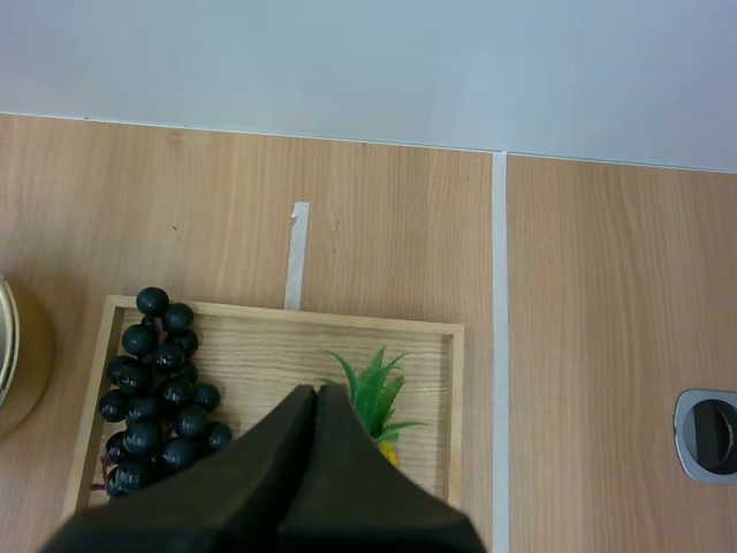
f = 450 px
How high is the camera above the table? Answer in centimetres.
The camera is 34.8 cm above the table.
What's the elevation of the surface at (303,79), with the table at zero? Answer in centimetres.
The surface at (303,79) is 7.6 cm above the table.
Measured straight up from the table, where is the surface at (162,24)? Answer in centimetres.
The surface at (162,24) is 11.8 cm above the table.
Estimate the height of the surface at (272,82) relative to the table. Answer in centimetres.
Measured up from the table, the surface at (272,82) is at 7.0 cm.
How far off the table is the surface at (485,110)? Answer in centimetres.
The surface at (485,110) is 5.6 cm above the table.
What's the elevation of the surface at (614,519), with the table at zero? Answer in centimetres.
The surface at (614,519) is 0.0 cm above the table.
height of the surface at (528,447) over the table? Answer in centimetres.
Measured up from the table, the surface at (528,447) is at 0.0 cm.
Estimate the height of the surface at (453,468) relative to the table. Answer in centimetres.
Relative to the table, the height of the surface at (453,468) is 2.4 cm.
